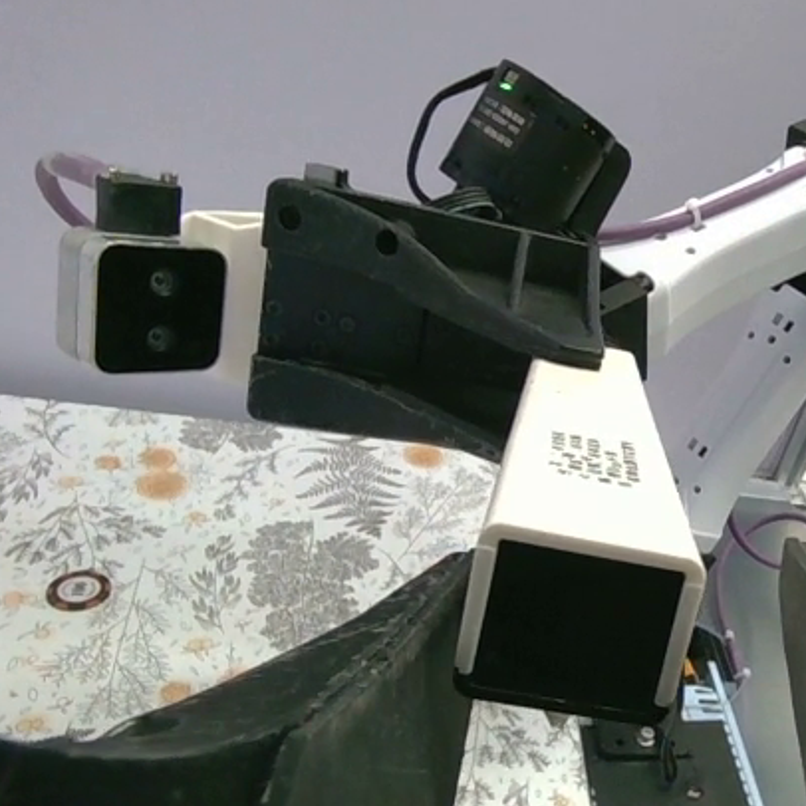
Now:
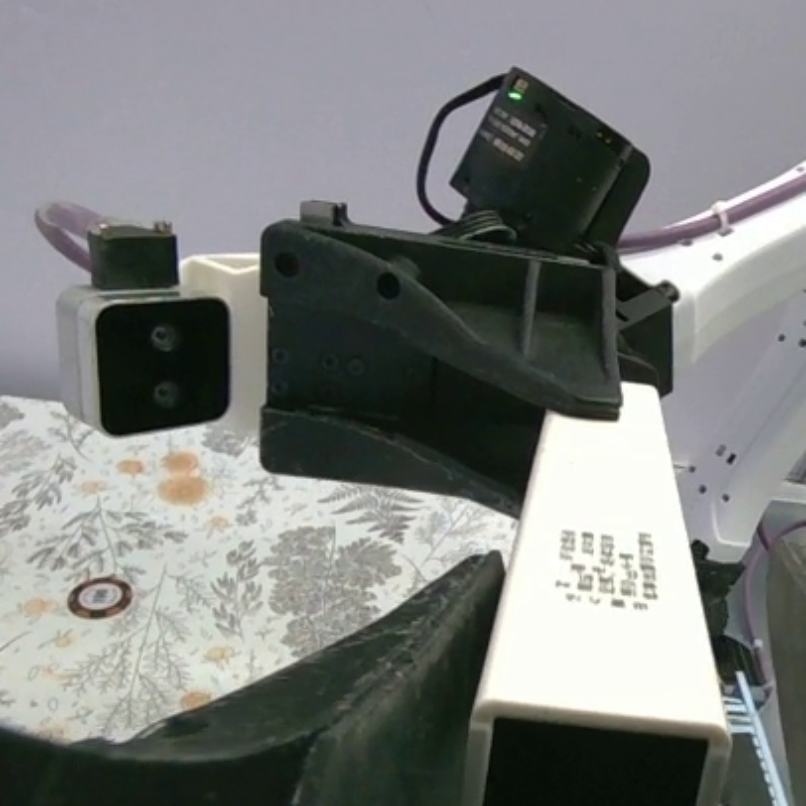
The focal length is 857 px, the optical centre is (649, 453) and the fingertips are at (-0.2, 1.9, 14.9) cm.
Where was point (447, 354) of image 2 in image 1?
[440, 307]
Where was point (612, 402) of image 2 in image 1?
[594, 352]
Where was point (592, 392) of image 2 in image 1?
[576, 342]
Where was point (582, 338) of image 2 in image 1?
[567, 305]
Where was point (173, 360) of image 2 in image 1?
[169, 306]
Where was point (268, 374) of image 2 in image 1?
[261, 325]
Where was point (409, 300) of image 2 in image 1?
[407, 256]
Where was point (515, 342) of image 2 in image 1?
[505, 300]
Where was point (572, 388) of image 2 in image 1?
[558, 337]
